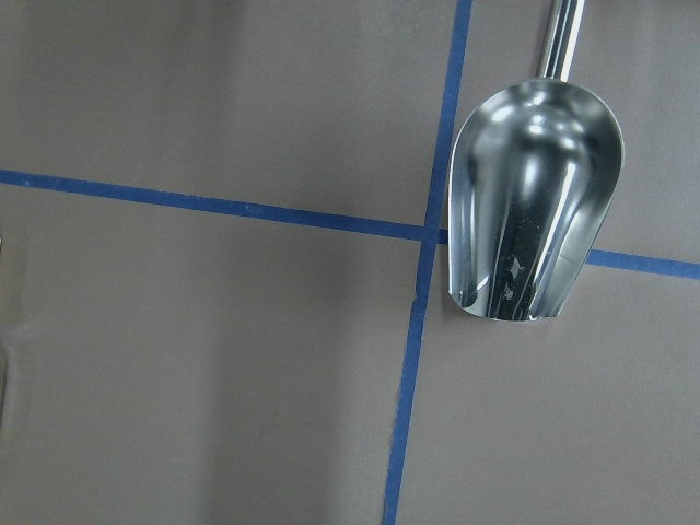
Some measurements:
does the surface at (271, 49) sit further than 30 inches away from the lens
no
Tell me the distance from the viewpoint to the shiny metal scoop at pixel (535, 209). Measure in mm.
302 millimetres
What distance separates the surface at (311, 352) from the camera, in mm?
346 millimetres
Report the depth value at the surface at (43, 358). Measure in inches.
14.2 inches
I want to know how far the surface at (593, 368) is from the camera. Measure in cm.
33.2 centimetres
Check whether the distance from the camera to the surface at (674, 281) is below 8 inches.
no
